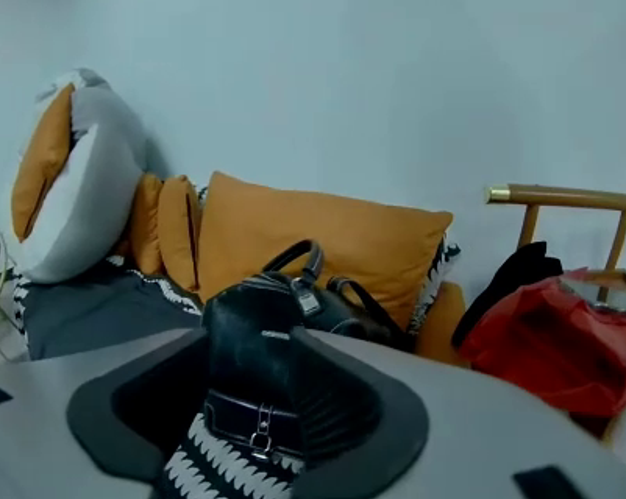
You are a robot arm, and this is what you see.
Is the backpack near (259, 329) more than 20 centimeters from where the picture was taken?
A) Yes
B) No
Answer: A)
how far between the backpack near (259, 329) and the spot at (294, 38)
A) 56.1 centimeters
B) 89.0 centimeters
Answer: A)
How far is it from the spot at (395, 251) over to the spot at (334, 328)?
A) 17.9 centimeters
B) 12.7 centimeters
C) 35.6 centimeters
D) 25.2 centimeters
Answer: A)
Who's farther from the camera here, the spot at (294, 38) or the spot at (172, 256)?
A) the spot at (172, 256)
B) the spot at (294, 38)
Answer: A)
